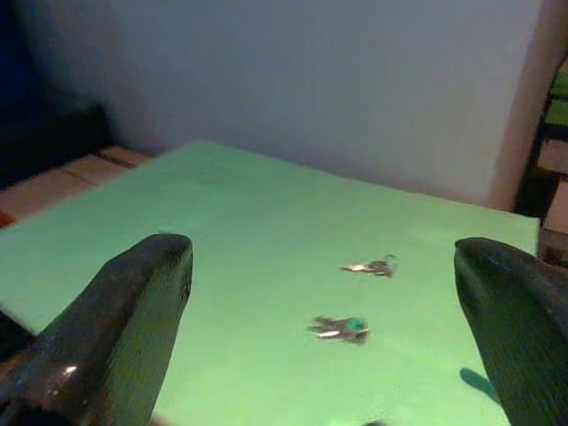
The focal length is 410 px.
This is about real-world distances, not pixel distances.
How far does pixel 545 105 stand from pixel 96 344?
3.281 feet

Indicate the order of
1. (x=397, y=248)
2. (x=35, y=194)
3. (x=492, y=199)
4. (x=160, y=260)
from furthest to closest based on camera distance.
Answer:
(x=35, y=194)
(x=492, y=199)
(x=397, y=248)
(x=160, y=260)

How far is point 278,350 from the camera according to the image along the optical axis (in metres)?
0.360

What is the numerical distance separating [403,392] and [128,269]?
1.026 ft

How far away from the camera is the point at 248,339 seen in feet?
1.217

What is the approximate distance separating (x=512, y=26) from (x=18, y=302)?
62.5cm

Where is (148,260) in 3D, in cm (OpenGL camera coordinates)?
(-2.6, -0.9, -7.7)

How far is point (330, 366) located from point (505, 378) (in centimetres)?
28.7

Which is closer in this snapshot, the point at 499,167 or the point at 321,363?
the point at 321,363

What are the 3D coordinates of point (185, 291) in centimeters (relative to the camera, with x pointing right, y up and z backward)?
(-2.4, -2.0, -10.0)

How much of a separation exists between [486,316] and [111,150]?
983 mm

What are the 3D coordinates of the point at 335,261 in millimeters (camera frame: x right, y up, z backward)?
(60, -58, -465)

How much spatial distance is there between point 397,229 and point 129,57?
66.2 cm

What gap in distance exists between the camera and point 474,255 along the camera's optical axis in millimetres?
90

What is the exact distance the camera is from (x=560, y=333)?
62 millimetres

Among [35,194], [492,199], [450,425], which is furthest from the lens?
[35,194]

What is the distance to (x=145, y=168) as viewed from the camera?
0.696m

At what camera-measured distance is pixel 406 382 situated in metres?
0.332

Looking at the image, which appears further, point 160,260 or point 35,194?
point 35,194

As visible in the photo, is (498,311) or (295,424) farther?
(295,424)

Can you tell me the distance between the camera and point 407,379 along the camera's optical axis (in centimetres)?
33.5

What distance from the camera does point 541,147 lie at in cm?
87.7

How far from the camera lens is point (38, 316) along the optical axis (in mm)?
394
